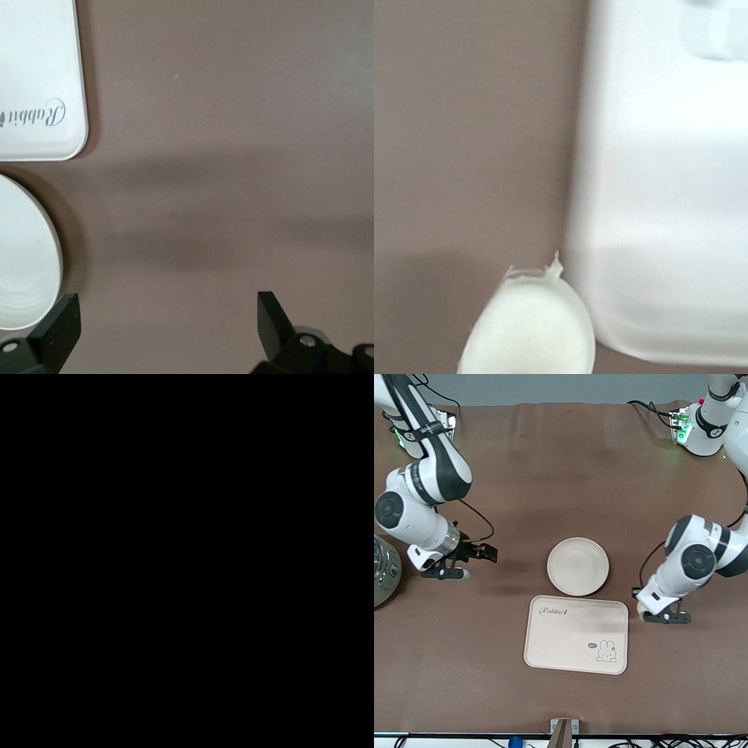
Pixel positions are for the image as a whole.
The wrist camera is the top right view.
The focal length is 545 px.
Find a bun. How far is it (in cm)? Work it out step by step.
Position in the image: (524, 361)
Opposite edges: (462, 353), (594, 343)
Size in the image = sqrt((594 - 462)^2 + (353 - 343)^2) = 132 px
Real size ≈ 3.6 cm
Distance = focal length * real size / size in the image = 545 * 3.6 / 132 = 14.9 cm
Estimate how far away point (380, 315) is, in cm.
22.1
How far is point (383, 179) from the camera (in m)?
0.212
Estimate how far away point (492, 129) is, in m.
0.211
